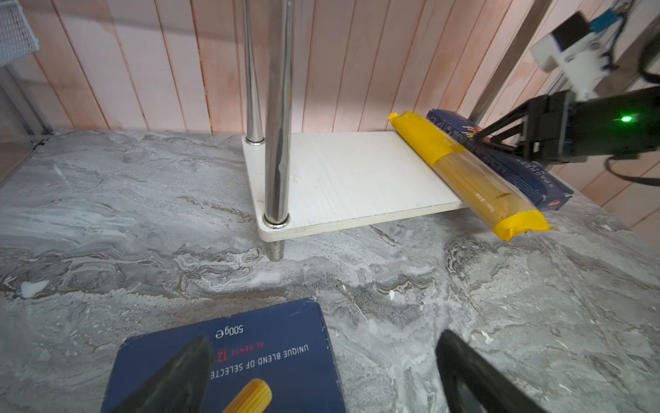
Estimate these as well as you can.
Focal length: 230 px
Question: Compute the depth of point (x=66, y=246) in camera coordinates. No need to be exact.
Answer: About 27 cm.

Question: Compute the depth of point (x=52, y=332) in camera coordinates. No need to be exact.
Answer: About 21 cm.

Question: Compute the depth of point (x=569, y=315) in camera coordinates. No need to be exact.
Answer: About 32 cm.

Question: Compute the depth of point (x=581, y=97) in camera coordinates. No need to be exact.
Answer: About 27 cm.

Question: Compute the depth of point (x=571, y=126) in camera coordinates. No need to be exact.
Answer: About 25 cm.

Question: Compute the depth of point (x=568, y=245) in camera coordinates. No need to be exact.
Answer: About 42 cm.

